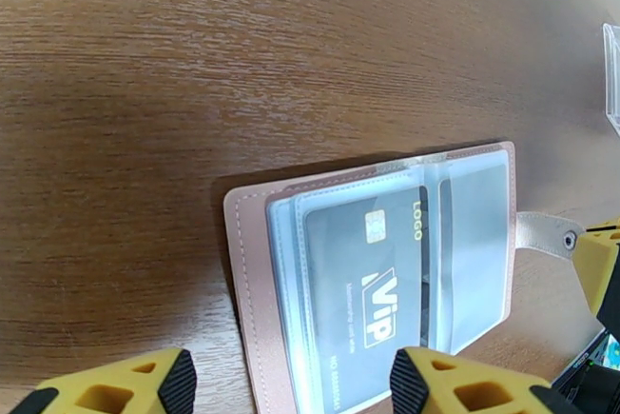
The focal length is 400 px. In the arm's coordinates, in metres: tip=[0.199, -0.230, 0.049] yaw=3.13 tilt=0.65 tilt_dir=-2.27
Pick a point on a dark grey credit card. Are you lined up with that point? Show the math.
Dark grey credit card: pixel (365, 245)
Where the gripper would land, going straight down: (251, 312)
Error right in the image ~ 0.042 m
Error up in the image ~ 0.020 m
Image right, in the arm's axes = (cos(yaw), sin(yaw)) = (cos(3.13), sin(3.13)) = (-1.000, 0.012)
Image up, in the arm's axes = (-sin(yaw), cos(yaw)) = (-0.012, -1.000)
Move = error right * image right + error up * image up = 0.042 * (-1.000, 0.012) + 0.020 * (-0.012, -1.000) = (-0.042, -0.019) m
Target = tip + move = (0.199, -0.230) + (-0.042, -0.019) = (0.157, -0.249) m
Length of the move = sqrt((-0.042)**2 + (-0.019)**2) = 0.046 m
Lined up (within 0.02 m)? 0.046 >= 0.02, so no
